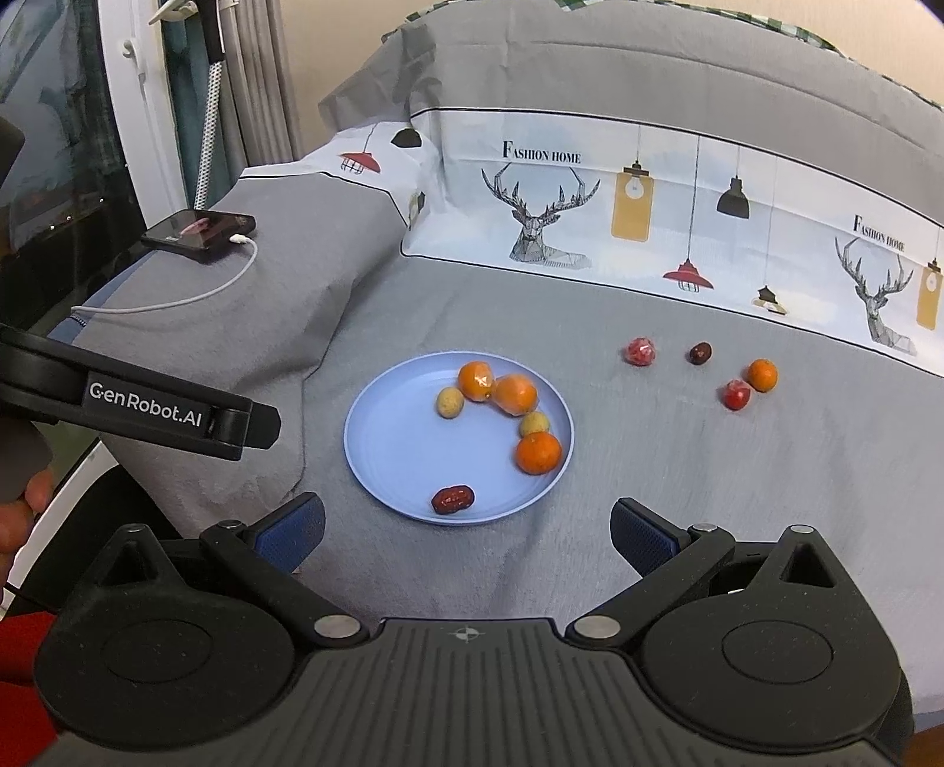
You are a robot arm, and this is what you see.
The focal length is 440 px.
(1) For someone standing behind the camera and facing the same way, is the red fruit located at (736, 392) to their left or right of the dark date located at (450, 499)?
Solution: Right
(2) If the aim is to nudge the black phone located at (198, 235) so it ends up nearer the dark date located at (450, 499), should the gripper contact the black phone located at (198, 235) on its left or right side from the camera's perspective?
Solution: Left
(3) If the photo is rotated 90 degrees clockwise, which ends up farther right: the red fruit located at (736, 392) or the black phone located at (198, 235)?
Solution: The black phone
(4) If a cursor that belongs on the red fruit located at (736, 392) sat on the black phone located at (198, 235) instead, which way would it be off, right or left?
Solution: Left
